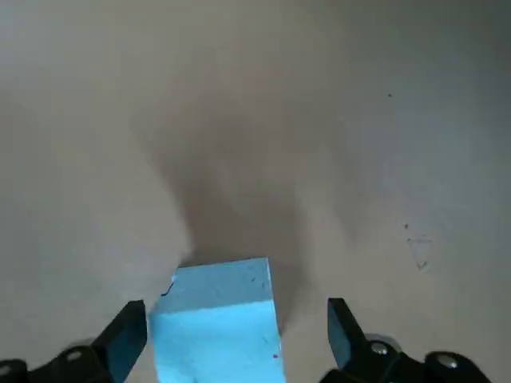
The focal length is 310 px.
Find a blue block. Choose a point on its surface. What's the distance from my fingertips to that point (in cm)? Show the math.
Where the fingertips would meet: pixel (239, 301), depth ≈ 15.6 cm
Blue block: pixel (215, 331), depth ≈ 13.8 cm
Ahead = object depth − fingertip depth = 13.8 − 15.6 = -1.8 cm
Right of the fingertips ≈ -1.0 cm
Down from the fingertips ≈ 0.7 cm
Total distance = √(ahead² + right² + down²) = √((-1.8)² + (-1.0)² + 0.7²) = 2.2 cm
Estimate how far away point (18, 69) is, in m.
0.179
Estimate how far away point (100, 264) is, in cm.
19.2
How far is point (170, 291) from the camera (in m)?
0.160
